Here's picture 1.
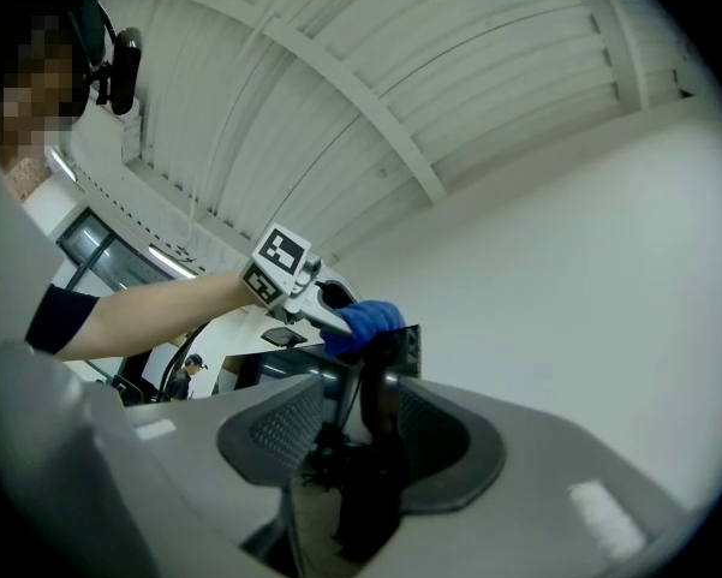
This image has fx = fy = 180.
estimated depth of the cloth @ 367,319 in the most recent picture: 26.3 cm
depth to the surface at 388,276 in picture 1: 106.6 cm
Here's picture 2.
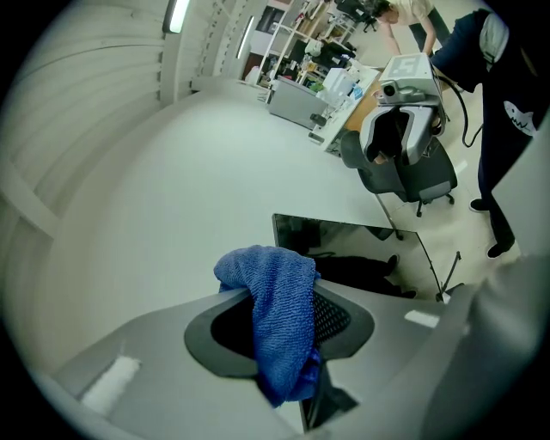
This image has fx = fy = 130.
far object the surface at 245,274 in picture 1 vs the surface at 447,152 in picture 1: the surface at 447,152 in picture 1
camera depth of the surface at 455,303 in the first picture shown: 66.3 cm
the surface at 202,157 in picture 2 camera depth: 71.4 cm
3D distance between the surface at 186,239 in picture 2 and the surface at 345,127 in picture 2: 182.2 cm
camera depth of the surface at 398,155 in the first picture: 103.0 cm
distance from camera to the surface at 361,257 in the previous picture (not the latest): 145.2 cm
